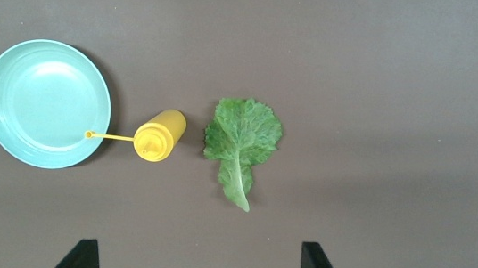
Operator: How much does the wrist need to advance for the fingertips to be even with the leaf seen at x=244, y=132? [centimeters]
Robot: 36.8
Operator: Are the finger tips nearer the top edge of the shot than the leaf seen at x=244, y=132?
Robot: no
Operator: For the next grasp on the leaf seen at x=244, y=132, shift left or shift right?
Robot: right
